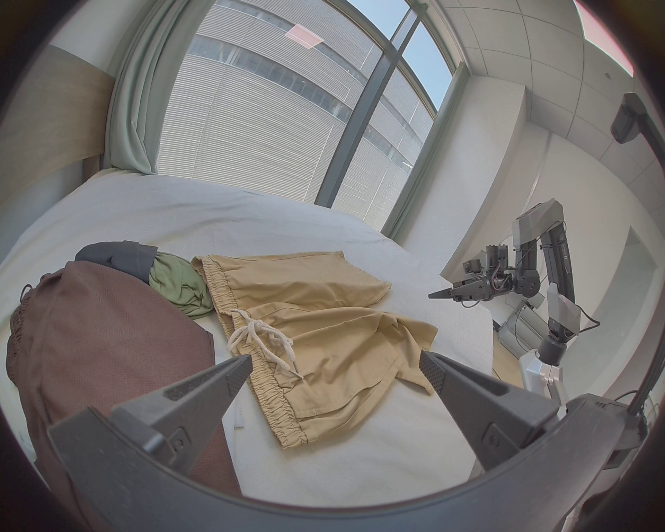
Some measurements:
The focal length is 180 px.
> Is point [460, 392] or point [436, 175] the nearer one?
It's point [460, 392].
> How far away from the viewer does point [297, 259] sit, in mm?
489 mm from the camera.
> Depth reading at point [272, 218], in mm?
Somewhere near 695 mm.
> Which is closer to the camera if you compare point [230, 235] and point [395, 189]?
Point [230, 235] is nearer the lens.
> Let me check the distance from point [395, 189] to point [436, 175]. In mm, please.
482 mm or so.
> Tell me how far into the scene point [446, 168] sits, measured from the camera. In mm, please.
1556 mm from the camera.
